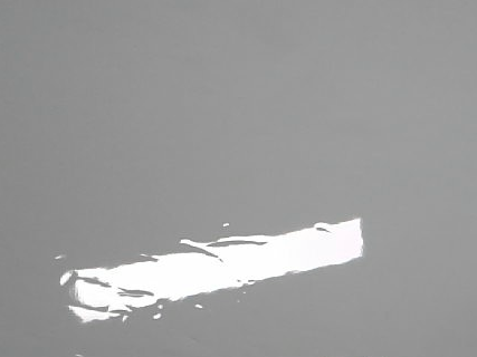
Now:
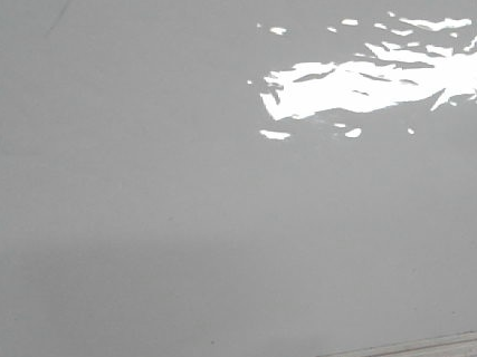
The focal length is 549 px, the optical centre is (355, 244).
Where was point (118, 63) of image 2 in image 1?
out of view
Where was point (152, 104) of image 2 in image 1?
out of view
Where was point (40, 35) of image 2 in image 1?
out of view
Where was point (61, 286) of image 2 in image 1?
out of view
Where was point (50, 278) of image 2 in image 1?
out of view
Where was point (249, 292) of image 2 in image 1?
out of view
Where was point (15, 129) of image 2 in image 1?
out of view
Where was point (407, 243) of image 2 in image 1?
out of view
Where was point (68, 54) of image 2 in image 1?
out of view
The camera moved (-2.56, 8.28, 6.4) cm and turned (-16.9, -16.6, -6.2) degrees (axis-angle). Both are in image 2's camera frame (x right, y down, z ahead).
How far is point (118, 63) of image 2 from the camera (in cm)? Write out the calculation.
Match in image 1: out of view, so can't triangulate
Depth ≈ 19.7 cm
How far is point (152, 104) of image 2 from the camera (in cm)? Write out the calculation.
Match in image 1: out of view, so can't triangulate
Depth ≈ 19.6 cm
